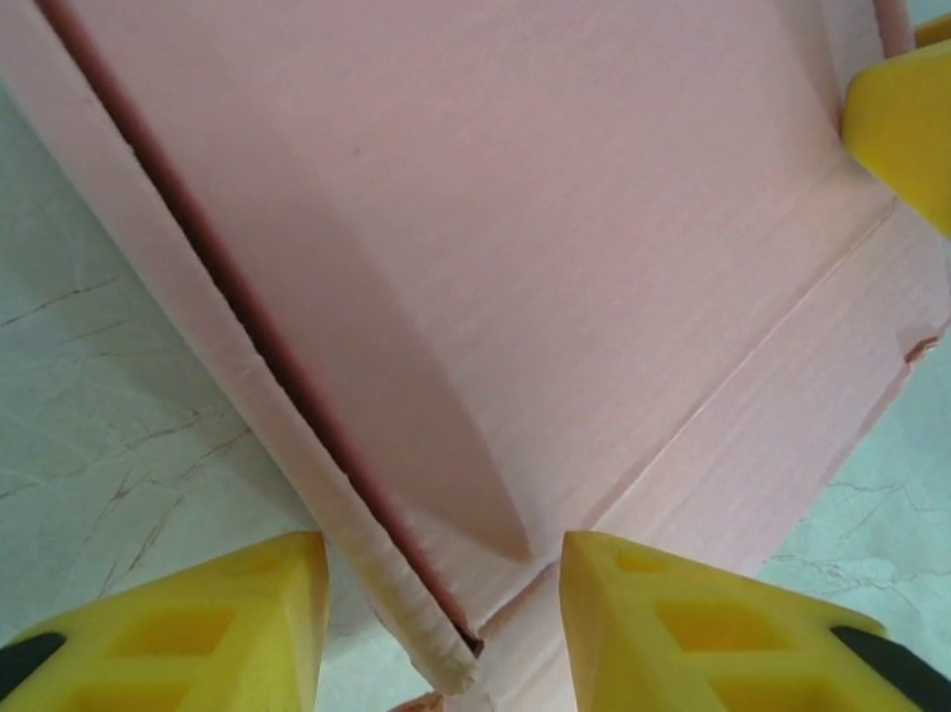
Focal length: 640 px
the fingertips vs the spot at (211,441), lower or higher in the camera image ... lower
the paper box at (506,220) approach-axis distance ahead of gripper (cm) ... 1.8
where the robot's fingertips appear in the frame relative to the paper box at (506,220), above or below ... below
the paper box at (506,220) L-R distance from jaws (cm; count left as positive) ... -0.9
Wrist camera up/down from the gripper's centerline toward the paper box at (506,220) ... up
